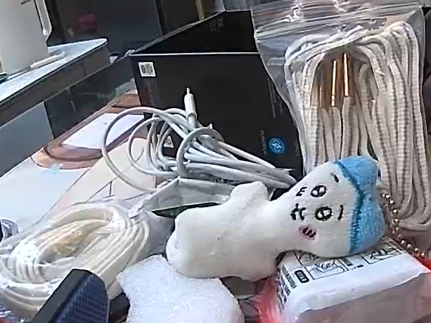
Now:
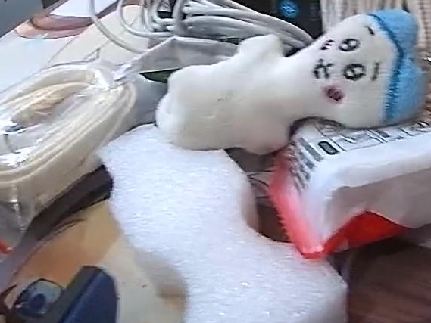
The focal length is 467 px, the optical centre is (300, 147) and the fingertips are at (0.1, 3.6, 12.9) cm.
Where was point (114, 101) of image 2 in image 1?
[131, 238]
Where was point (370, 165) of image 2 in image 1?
[331, 292]
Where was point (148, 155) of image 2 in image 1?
[159, 281]
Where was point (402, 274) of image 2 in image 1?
out of view
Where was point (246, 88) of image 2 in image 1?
[239, 229]
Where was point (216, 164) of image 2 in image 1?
[213, 290]
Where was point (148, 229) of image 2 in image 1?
out of view
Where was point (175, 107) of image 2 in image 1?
[181, 244]
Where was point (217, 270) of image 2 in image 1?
out of view
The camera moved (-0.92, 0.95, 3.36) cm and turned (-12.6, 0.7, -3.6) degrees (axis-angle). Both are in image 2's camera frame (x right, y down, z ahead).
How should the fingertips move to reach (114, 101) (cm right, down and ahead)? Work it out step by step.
In image 1: (131, 238)
Lens distortion: too large to triangulate
Depth ≈ 16.8 cm
Right of the camera ≈ -7.1 cm
Down from the camera ≈ -1.8 cm
Offset = (right, down, depth) - fingertips = (-7.1, -1.8, 16.8) - (0.1, 3.6, 12.9) = (-7.2, -5.4, 3.9) cm
Between the fingers? no
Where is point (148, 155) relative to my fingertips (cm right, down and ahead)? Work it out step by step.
In image 1: (159, 281)
Lens distortion: too large to triangulate
Depth ≈ 14.6 cm
Right of the camera ≈ -4.9 cm
Down from the camera ≈ 0.3 cm
Offset = (right, down, depth) - fingertips = (-4.9, 0.3, 14.6) - (0.1, 3.6, 12.9) = (-5.0, -3.3, 1.7) cm
Between the fingers? no
